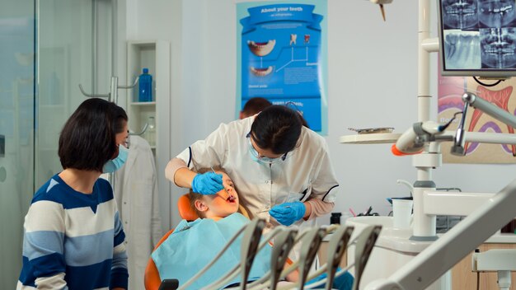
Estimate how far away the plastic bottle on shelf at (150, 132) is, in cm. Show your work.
Edge pixels: (151, 115), (151, 148)
Actual size ~ 21.2 cm
Size in pixels = 148 - 115 = 33 px
Focal length ~ 570 px
Depth = focal length * actual size / size in pixels = 570 * 21.2 / 33 = 366.2 cm
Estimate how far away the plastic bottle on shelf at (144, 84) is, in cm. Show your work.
Edge pixels: (145, 67), (145, 102)
Actual size ~ 22.6 cm
Size in pixels = 102 - 67 = 35 px
Depth = focal length * actual size / size in pixels = 570 * 22.6 / 35 = 368.1 cm
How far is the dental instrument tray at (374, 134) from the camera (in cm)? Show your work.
Edge pixels: (340, 136), (400, 134)
Actual size ~ 17.1 cm
Size in pixels = sqrt((400 - 340)**2 + (136 - 134)**2) = 60 px
Depth = focal length * actual size / size in pixels = 570 * 17.1 / 60 = 162.4 cm
